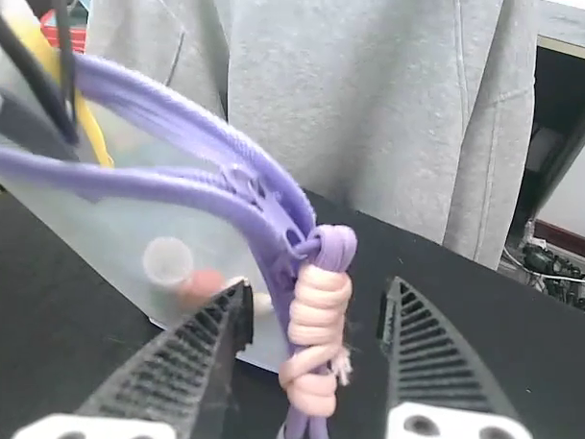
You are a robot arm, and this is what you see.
The point at (449, 106) nearer to the lens than the point at (53, 396)? Answer yes or no.
Answer:
No.
How much distance lies between the point at (449, 106) and the point at (70, 386), point to point? Round it.
Answer:
Approximately 0.37m.
Is the point at (70, 386) nearer to the point the photo was taken from than the point at (168, 366)? Answer yes or no.
Answer:
No.
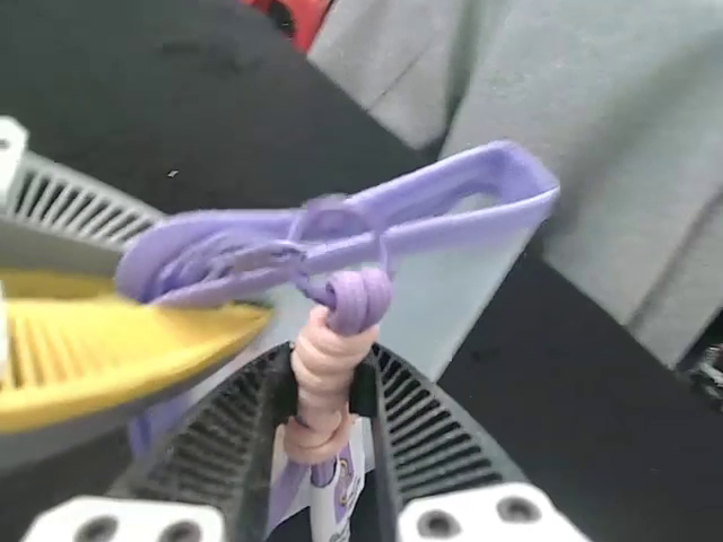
The point at (46, 504) nearer to the lens than the point at (62, 66)? Answer yes or no.
Answer:
Yes.
How much distance lies between the point at (62, 66) and the point at (677, 324), point to point? Round it.
Answer:
Approximately 0.60m.
Is the point at (394, 26) nearer to the point the photo was taken from than the point at (677, 324)? Answer yes or no.
Answer:
No.
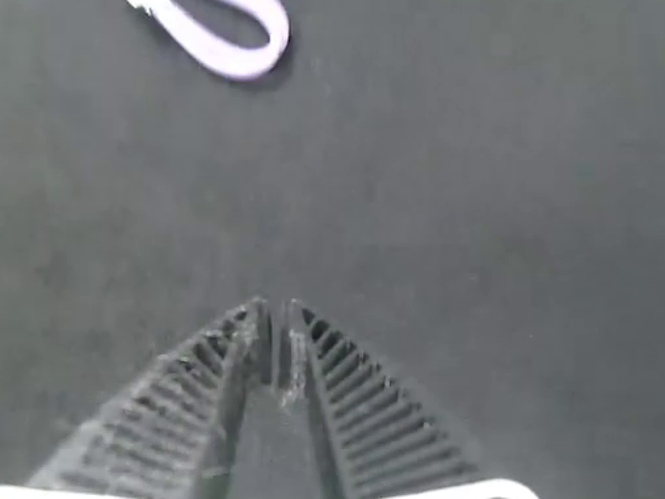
The point at (137, 0) nearer to the lens than the point at (192, 474)? Answer yes or no.
Answer:
No.
How much distance lies between the point at (192, 474) and the point at (137, 0), point to point? Round it.
Answer:
Approximately 0.21m.
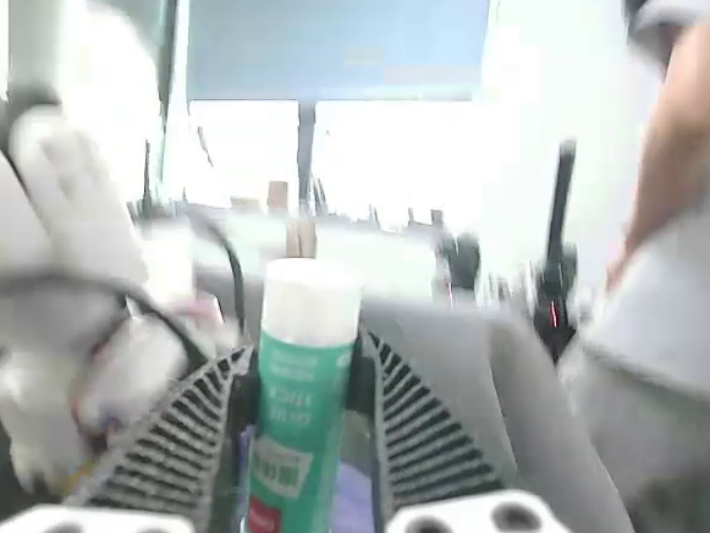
The point at (623, 137) nearer to the lens than the point at (556, 479)? Answer yes or no.
Answer:
No.
How much distance lies between the point at (345, 375) and the point at (291, 441), point to point? Round it.
Answer:
Approximately 0.02m.
